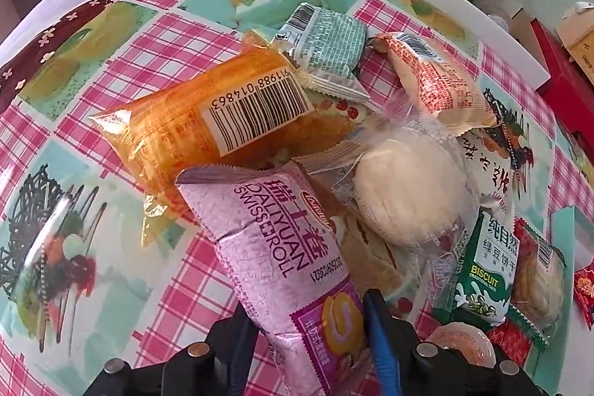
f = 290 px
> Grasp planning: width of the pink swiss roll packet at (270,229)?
3.9cm
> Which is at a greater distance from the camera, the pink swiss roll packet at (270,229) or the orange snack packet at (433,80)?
the orange snack packet
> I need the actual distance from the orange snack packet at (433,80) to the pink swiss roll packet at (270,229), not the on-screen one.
13.3cm
